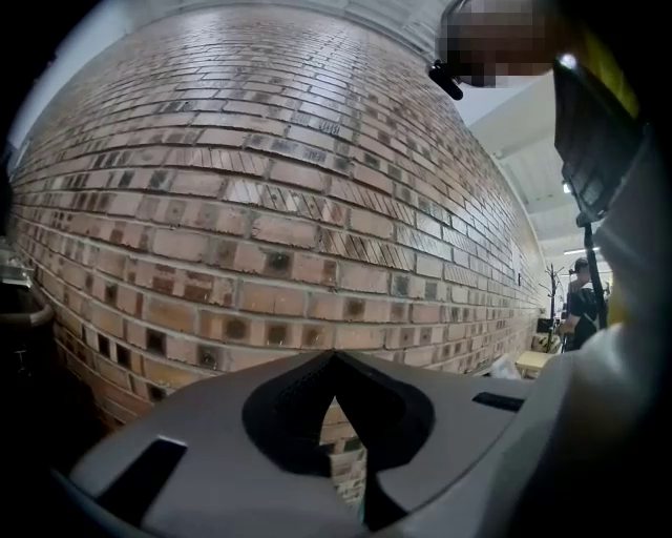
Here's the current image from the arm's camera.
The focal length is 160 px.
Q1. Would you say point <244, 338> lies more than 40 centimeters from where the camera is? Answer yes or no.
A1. no

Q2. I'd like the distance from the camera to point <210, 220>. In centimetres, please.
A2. Seen from the camera, point <210, 220> lies at a depth of 22.9 centimeters.

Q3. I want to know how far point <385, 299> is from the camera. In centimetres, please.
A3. In camera coordinates, point <385, 299> has a depth of 33.3 centimeters.

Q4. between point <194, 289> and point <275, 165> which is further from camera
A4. From the camera's viewpoint, the farther of point <194, 289> and point <275, 165> is point <275, 165>.

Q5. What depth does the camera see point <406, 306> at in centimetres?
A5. The camera sees point <406, 306> at a depth of 35.2 centimeters.

